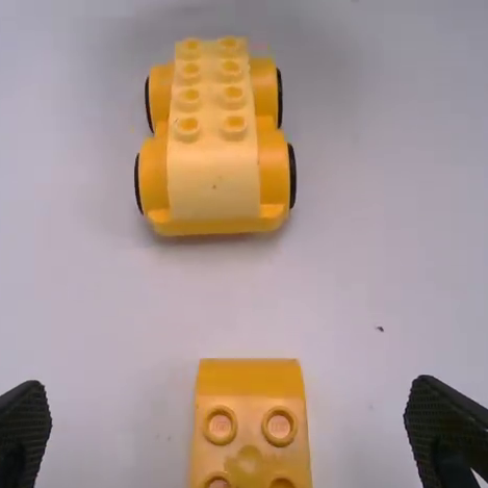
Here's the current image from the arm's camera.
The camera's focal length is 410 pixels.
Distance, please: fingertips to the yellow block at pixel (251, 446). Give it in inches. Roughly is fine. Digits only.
1
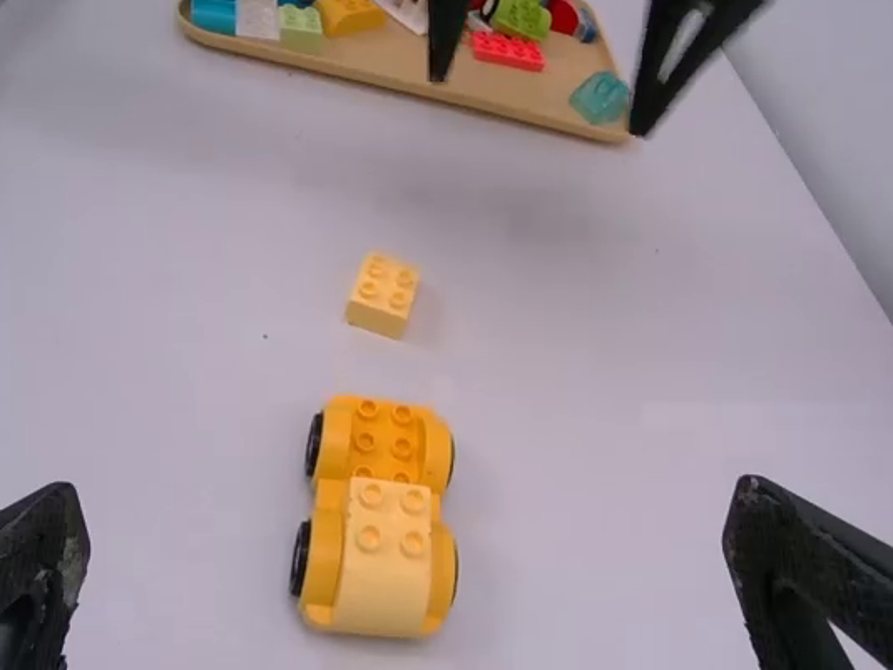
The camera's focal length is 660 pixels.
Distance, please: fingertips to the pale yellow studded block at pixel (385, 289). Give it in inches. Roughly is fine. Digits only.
10
